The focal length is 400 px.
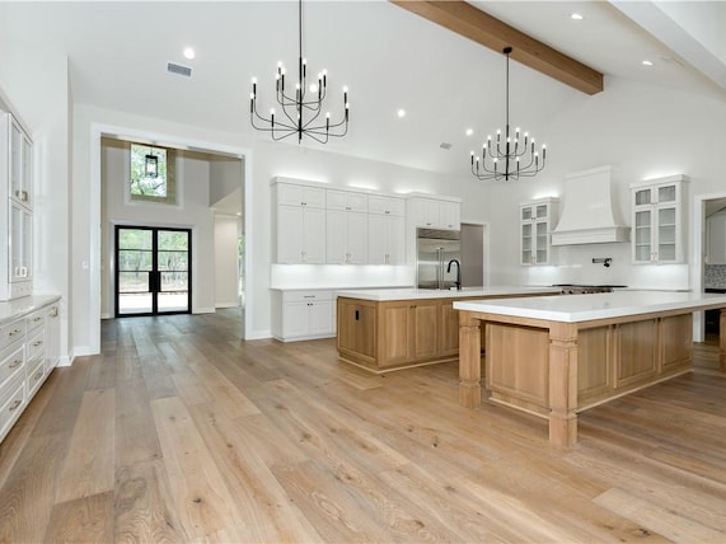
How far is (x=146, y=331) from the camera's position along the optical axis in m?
7.22

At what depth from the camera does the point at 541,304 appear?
3090 millimetres

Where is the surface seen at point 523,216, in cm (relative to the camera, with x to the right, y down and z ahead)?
(338, -117, 853)

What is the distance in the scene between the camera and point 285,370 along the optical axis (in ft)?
14.5

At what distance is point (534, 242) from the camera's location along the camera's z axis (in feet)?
26.9

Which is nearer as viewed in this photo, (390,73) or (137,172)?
(390,73)

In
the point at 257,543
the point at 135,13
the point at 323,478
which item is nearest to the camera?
the point at 257,543

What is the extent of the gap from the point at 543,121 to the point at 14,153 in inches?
327

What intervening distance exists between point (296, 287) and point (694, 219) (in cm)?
618

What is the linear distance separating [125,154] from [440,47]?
7.63 meters

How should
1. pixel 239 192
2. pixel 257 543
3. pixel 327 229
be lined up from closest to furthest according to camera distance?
pixel 257 543 < pixel 327 229 < pixel 239 192

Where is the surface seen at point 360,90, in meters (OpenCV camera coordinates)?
(-0.04, -2.73, 6.06)

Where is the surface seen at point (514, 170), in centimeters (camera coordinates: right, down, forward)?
(330, -221, 881)

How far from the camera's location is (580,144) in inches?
303

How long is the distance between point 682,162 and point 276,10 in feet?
20.8

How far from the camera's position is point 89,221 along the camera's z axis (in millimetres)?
5190

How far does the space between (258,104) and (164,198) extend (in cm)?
541

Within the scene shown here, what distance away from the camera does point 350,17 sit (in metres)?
4.92

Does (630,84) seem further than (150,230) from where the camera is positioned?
No

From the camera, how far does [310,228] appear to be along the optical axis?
258 inches

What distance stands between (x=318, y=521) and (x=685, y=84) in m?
7.31

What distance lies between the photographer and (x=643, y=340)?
372 cm

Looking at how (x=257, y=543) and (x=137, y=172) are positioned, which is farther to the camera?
(x=137, y=172)
